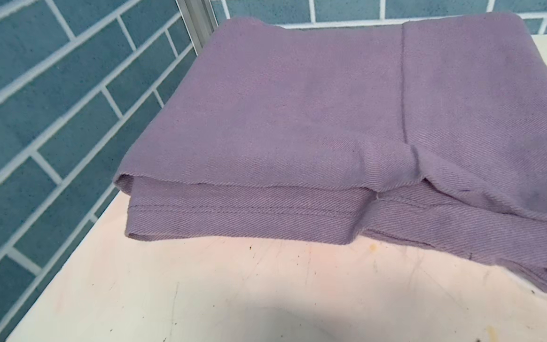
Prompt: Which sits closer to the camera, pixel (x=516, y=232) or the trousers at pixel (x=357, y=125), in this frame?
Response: Should be pixel (x=516, y=232).

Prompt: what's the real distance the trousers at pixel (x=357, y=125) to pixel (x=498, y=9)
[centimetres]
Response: Looks like 24.1 cm.

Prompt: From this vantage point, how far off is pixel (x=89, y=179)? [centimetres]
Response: I'd estimate 33.7 cm.

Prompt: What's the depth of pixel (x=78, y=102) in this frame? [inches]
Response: Roughly 12.6 in from the viewpoint.

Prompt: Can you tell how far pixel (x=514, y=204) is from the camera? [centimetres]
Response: Its depth is about 15.7 cm.

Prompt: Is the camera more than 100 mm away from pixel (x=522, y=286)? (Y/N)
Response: Y.

